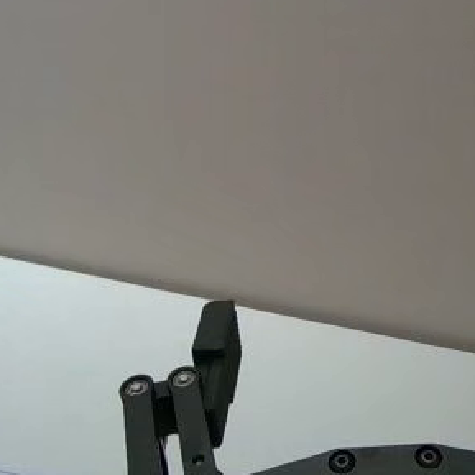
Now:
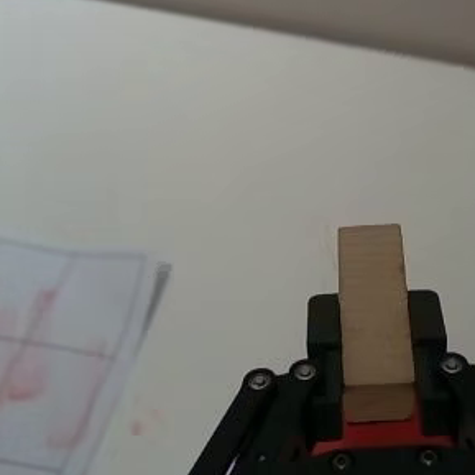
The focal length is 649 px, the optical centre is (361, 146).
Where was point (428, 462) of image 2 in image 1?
on the gripper
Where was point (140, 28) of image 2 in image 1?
[267, 331]
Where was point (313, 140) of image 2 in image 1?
[409, 429]
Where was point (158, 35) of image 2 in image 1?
[281, 337]
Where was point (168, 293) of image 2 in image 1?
out of view
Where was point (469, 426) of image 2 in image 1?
on the gripper
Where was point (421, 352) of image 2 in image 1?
on the gripper
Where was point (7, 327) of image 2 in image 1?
out of view
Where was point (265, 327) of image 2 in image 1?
out of view
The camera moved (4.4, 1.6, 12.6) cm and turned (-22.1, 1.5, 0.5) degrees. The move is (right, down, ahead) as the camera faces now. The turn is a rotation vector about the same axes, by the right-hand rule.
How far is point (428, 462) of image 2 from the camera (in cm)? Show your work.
In image 1: it moves with the camera, so can't triangulate
Depth by eye ≈ 11.0 cm
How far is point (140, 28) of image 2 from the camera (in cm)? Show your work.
In image 1: (267, 331)
Lens distortion: small
Without the rotation = (267, 331) rotated by (22.1, -1.5, -0.5) degrees = (253, 77)
Shift in x = 253 − 140 = 113 px
Pixels from centre = 253 − 361 = -108 px
Depth = (focal length × move right − pixels from centre × move ahead) / shift = (649 × 4.4 − (-108) × 12.6) / 113 = (2855.6 − (-1360.8)) / 113 = 4216.4 / 113 = 37.3 cm
